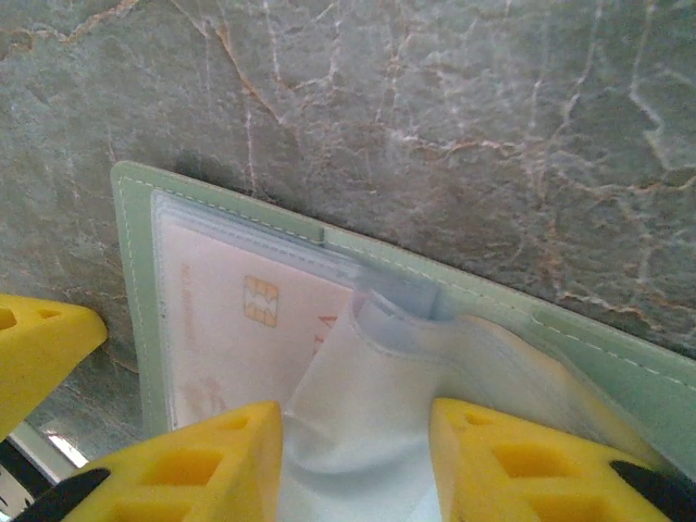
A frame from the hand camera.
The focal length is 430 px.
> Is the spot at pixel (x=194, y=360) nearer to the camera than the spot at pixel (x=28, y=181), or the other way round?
The spot at pixel (x=194, y=360).
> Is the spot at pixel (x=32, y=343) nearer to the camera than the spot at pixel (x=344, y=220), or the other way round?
The spot at pixel (x=344, y=220).
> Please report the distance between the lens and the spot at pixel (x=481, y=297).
78 millimetres.
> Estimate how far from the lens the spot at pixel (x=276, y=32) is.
82 millimetres.
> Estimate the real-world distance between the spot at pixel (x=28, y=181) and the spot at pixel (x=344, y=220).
125 millimetres.
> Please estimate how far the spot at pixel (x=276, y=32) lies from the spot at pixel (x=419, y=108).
33 millimetres.
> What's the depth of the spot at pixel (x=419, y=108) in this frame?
74 millimetres.
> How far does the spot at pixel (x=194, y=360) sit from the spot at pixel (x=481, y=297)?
82 millimetres.
